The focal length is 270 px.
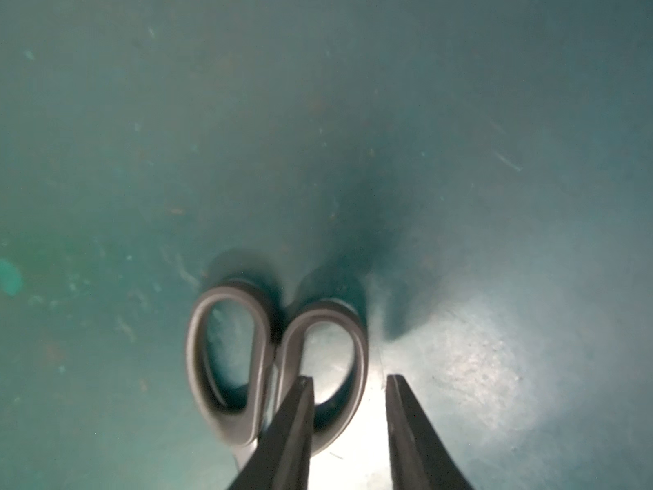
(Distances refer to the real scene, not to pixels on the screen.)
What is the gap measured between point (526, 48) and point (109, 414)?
0.230m

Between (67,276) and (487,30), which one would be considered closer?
(487,30)

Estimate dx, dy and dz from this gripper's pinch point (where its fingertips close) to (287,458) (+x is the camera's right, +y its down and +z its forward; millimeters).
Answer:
(-17, -2, -27)

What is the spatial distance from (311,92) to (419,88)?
40 millimetres

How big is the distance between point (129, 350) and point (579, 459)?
20.6 cm

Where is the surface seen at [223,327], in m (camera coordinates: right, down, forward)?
(-0.045, 0.034, 0.123)

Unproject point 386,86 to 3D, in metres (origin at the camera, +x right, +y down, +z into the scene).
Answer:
(0.022, -0.055, 0.101)

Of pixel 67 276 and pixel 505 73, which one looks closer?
pixel 505 73

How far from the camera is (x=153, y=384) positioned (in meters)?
0.132

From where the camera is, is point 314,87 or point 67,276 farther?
point 67,276

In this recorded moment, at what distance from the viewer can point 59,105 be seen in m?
0.116

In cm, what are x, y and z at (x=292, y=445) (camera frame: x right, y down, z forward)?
(-0.9, 4.8, 7.1)

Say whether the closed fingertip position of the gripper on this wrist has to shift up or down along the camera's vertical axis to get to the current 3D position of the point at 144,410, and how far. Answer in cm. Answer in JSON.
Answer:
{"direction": "down", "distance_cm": 2.4}

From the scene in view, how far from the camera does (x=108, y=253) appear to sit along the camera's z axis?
0.124 m

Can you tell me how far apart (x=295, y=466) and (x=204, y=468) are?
0.091 metres

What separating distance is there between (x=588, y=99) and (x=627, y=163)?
0.086 feet

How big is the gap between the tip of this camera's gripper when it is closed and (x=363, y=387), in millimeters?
18

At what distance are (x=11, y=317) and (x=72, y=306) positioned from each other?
0.109 ft

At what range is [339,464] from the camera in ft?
0.419

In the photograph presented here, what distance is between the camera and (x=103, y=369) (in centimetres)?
13.4

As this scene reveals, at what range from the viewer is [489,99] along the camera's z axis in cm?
9.8

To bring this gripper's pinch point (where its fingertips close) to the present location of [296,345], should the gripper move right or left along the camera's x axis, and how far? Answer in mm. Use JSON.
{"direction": "left", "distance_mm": 19}

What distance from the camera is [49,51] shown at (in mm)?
113

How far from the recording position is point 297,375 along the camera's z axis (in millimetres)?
114

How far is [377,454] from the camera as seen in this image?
125 millimetres
